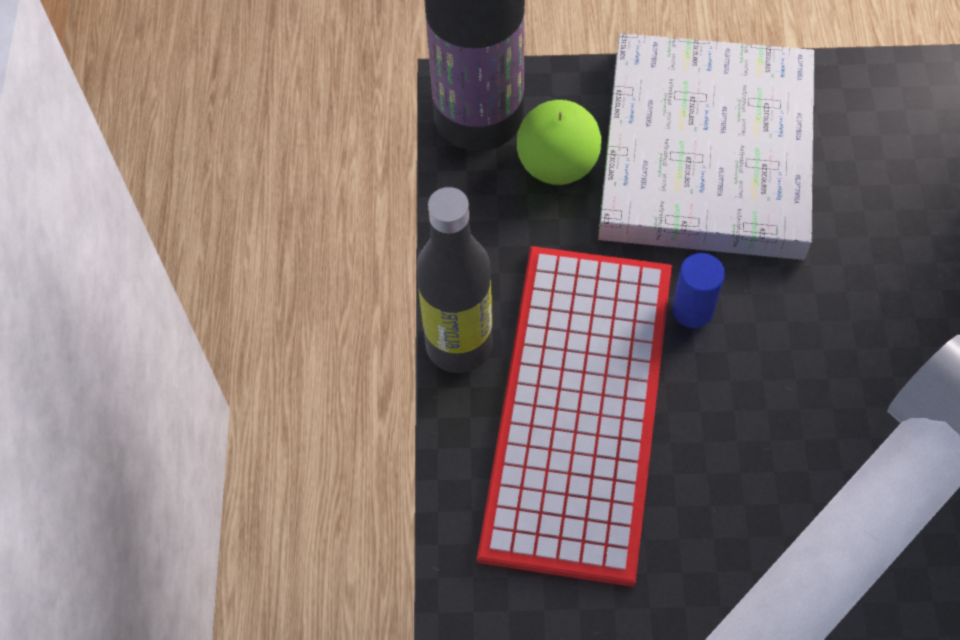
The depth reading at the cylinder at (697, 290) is one hundred fourteen centimetres.
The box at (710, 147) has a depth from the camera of one hundred twenty-five centimetres.
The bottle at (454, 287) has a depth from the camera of one hundred five centimetres.
